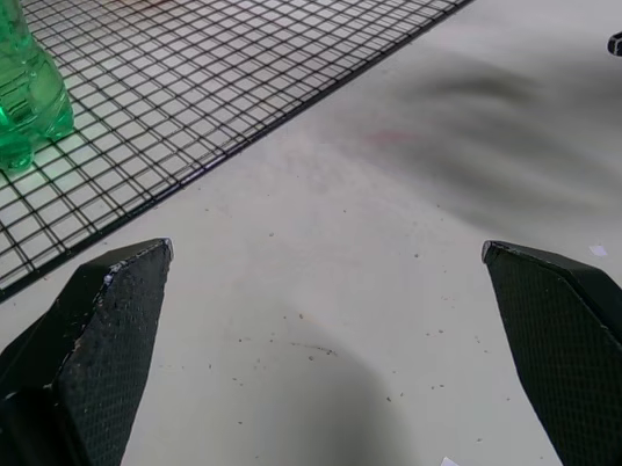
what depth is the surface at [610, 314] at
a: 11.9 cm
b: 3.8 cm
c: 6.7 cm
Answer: c: 6.7 cm
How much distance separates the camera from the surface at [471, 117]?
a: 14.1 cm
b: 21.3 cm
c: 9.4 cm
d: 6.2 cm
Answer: b: 21.3 cm
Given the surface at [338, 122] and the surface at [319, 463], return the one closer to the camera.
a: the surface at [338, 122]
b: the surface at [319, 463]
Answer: b: the surface at [319, 463]
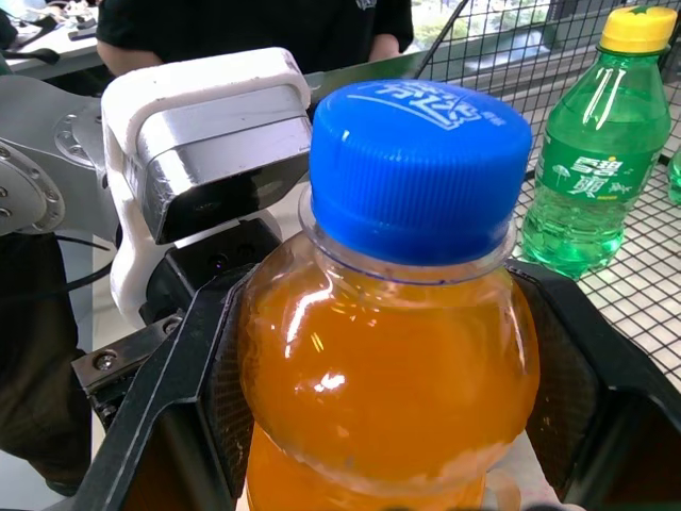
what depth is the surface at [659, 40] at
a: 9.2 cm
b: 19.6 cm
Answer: b: 19.6 cm
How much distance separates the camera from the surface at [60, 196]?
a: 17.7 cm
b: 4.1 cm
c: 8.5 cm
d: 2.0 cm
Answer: a: 17.7 cm
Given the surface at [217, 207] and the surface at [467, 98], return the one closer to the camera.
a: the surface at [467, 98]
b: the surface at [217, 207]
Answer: a: the surface at [467, 98]
